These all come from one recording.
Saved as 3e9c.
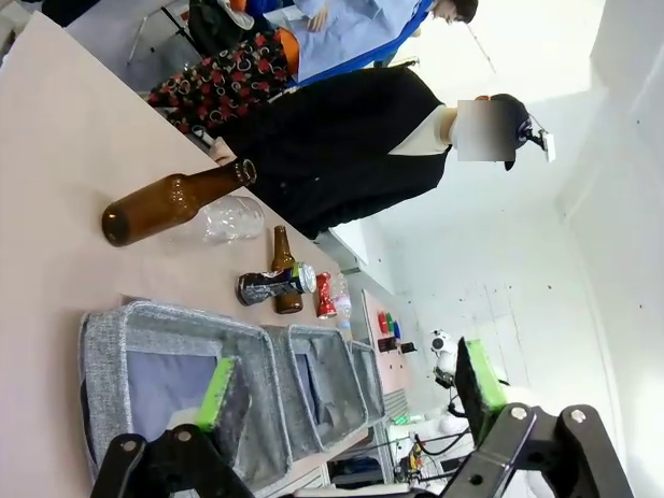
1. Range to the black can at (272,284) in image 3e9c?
2.1 feet.
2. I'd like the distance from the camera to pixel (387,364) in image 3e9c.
The depth is 7.4 feet.
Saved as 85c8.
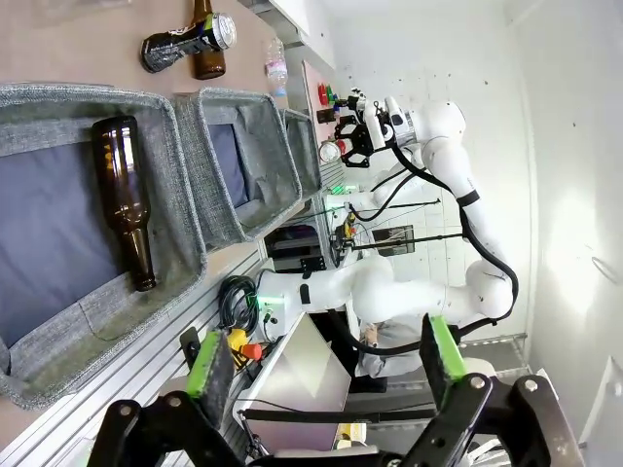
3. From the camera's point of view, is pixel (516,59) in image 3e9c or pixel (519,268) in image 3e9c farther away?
That's pixel (519,268) in image 3e9c.
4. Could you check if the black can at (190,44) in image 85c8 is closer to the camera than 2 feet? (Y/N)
Y
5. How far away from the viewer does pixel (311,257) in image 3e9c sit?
3.6 feet.
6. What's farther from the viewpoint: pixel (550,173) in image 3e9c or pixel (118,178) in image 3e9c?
Probably pixel (550,173) in image 3e9c.
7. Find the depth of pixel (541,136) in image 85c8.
The camera is 8.5 feet from pixel (541,136) in image 85c8.
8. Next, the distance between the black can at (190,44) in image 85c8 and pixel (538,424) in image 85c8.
1.6 feet
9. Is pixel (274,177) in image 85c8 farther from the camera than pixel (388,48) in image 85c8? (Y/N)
N
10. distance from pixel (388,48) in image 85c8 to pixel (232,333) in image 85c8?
Roughly 10.2 feet.
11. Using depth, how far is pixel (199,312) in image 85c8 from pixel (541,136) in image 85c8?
Close to 10.3 feet.
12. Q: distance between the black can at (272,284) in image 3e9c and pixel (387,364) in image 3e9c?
About 5.8 feet, straight-line.
